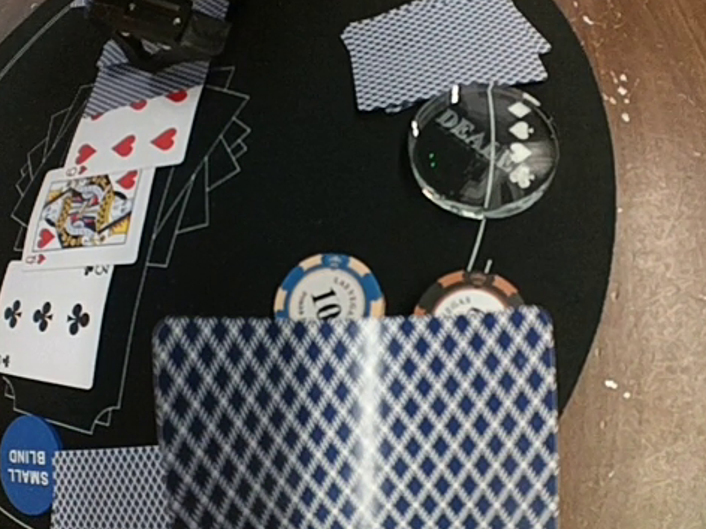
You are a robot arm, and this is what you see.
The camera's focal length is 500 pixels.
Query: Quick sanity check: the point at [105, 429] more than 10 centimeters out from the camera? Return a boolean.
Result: true
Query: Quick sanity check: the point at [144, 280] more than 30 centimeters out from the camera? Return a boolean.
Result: false
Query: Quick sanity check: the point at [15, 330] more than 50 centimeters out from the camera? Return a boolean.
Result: false
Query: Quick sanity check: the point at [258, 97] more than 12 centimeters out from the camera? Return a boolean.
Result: true
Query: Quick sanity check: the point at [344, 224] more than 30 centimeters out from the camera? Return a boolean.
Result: false
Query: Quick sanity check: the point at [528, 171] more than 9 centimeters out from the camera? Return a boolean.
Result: true
